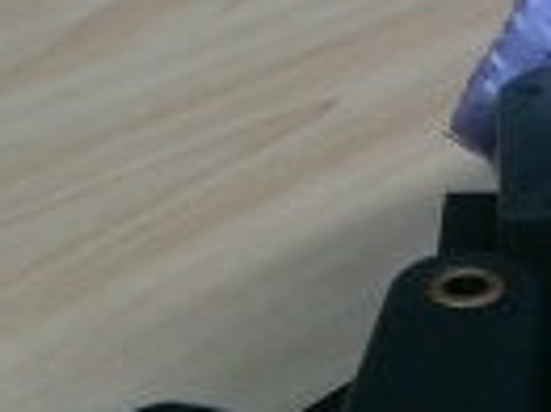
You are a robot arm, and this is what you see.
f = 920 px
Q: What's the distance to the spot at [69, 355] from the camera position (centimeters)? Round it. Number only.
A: 21
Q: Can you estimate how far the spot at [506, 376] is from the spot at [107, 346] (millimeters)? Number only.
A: 162
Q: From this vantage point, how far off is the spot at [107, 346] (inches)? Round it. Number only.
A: 8
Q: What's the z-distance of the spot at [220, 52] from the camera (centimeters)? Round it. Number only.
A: 26
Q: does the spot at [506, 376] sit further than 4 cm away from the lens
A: Yep
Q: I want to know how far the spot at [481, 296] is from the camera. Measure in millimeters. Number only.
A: 70
